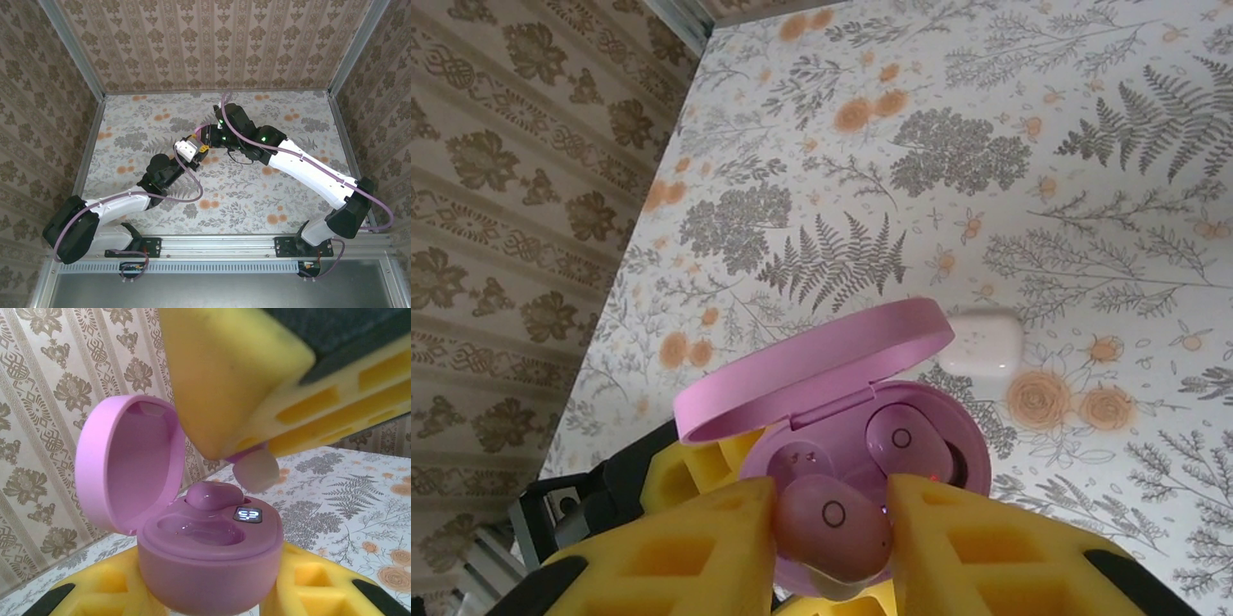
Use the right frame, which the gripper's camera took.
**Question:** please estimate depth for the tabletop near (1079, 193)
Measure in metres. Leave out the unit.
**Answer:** 0.371

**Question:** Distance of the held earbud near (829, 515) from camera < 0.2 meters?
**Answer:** yes

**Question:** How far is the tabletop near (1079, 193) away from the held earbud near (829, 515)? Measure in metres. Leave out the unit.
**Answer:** 0.364

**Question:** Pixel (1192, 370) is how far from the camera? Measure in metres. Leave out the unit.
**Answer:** 0.304

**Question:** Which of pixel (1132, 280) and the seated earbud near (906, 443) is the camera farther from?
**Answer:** pixel (1132, 280)

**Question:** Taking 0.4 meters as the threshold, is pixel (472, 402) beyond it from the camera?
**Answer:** yes

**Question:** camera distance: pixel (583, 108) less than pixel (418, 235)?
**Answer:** no

